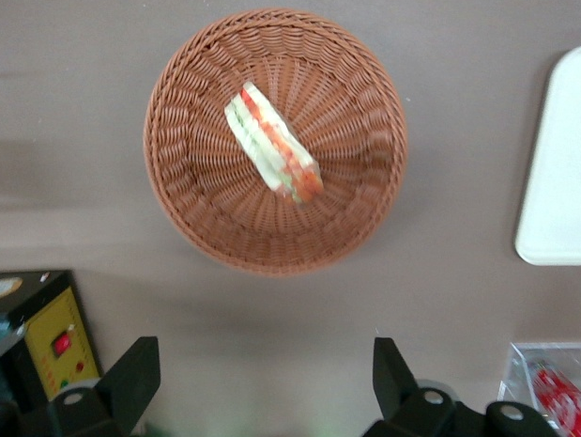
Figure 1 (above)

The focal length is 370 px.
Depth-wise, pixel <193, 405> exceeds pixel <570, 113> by 17.9 cm.
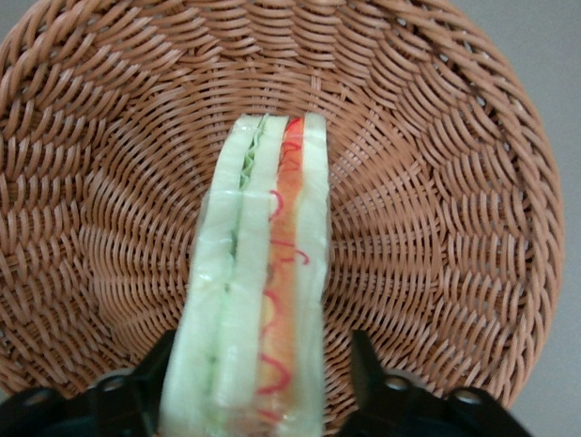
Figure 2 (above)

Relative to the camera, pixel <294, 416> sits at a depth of 10.6 cm.
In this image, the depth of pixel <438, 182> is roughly 19.8 cm.
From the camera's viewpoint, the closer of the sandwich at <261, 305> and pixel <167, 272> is the sandwich at <261, 305>.
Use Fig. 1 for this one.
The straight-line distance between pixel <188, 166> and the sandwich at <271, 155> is 15.7 cm.
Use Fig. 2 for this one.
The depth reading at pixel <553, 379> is 22.8 cm.
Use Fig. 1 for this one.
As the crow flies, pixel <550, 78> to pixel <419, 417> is 46.8 cm.
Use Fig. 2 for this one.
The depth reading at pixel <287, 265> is 13.0 cm.
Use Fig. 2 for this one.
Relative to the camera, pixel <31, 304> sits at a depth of 20.5 cm.
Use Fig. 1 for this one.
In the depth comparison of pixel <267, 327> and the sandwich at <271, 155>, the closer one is the sandwich at <271, 155>.
